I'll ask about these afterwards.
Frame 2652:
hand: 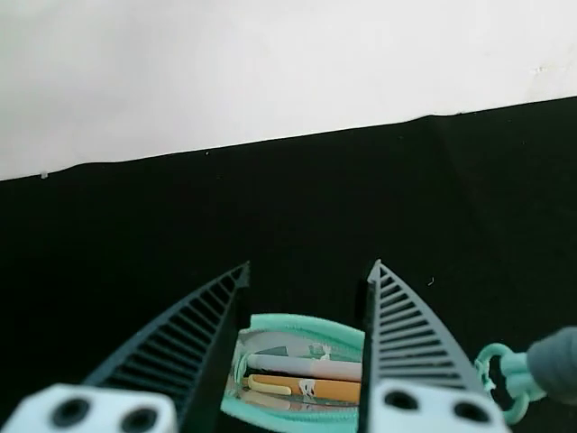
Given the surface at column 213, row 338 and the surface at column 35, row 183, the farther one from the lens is the surface at column 35, row 183.
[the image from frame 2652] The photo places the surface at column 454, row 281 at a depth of 39.4cm.
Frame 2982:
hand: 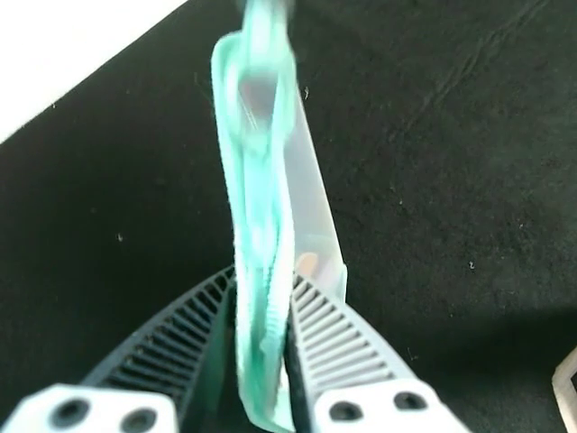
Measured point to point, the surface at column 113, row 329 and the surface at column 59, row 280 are 7.1cm apart.
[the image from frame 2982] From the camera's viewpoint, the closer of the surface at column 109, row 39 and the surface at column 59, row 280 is the surface at column 59, row 280.
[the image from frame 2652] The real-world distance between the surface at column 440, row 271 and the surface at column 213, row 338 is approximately 34.3cm.
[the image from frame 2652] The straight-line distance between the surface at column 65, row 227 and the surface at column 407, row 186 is 38.4cm.
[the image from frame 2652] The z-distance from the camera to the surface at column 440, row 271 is 39.9cm.
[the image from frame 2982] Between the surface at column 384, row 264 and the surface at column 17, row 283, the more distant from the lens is the surface at column 17, row 283.
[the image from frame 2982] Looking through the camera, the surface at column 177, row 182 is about 36.4cm away.
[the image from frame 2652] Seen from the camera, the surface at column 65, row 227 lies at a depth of 45.5cm.
